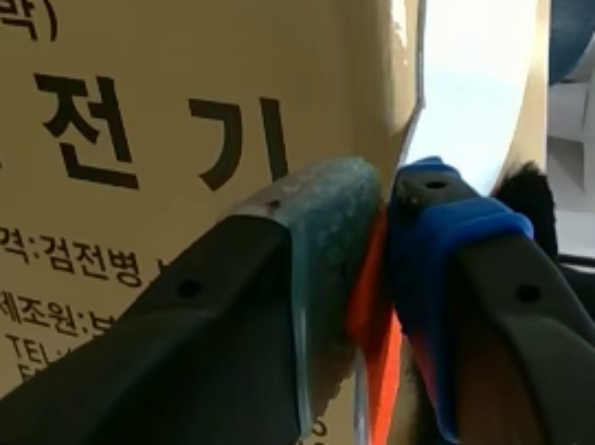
If you measured from the camera, how much farther would point (536, 77) be than point (323, 137), in centimetres? -> 6.5 cm
Depth check: is point (231, 161) in front of point (66, 373) from the camera's point of view? -> No
At what distance from the camera does point (530, 134) appear, in centimetres? -> 19.1 cm
need distance point (231, 161) to point (530, 134)
Report lengths in centimetres. -> 8.6 cm
